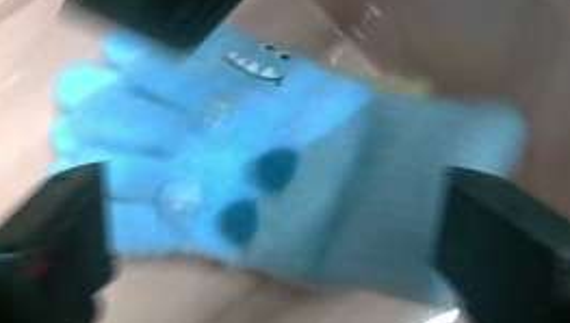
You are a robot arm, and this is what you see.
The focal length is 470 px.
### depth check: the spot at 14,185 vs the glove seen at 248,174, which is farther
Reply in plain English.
I'd go with the spot at 14,185.

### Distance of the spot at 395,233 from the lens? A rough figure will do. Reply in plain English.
About 13cm from the camera.

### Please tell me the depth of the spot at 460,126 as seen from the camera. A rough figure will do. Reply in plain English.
That's 14cm.

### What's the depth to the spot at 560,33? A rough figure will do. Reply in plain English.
12cm.

